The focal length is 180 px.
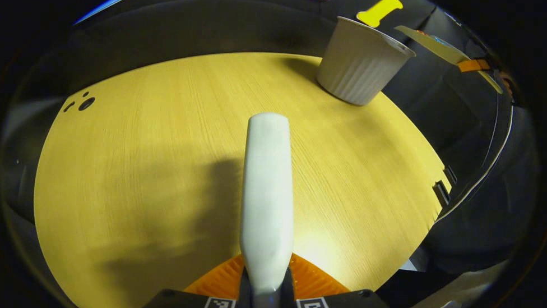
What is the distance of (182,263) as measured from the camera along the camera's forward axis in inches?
5.76

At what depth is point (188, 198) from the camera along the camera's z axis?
0.195 meters

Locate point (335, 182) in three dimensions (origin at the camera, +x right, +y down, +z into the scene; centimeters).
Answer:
(9.6, 4.8, 26.3)

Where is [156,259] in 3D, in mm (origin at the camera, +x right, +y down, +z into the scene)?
(-136, 134, 139)

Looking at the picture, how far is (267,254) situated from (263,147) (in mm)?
83

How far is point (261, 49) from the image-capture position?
1.567ft

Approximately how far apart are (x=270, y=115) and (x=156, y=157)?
18.0cm

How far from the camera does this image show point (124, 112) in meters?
0.246

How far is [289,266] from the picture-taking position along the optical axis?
3.90 inches

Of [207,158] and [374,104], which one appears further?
[374,104]

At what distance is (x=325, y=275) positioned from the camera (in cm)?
8.8

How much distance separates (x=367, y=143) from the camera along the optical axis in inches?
13.51

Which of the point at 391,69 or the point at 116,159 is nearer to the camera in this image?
the point at 116,159

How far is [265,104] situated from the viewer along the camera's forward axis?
331 millimetres

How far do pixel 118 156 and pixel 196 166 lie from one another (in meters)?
0.135

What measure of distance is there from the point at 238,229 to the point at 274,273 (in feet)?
0.378

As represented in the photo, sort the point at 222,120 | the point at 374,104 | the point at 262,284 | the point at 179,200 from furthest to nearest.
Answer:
1. the point at 374,104
2. the point at 222,120
3. the point at 179,200
4. the point at 262,284

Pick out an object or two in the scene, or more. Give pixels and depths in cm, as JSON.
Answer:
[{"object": "white ribbed garbage bin", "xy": [360, 63], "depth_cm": 31.6}, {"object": "wooden desktop", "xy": [141, 180], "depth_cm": 19.1}, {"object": "broom handle", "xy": [267, 191], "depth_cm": 11.1}]
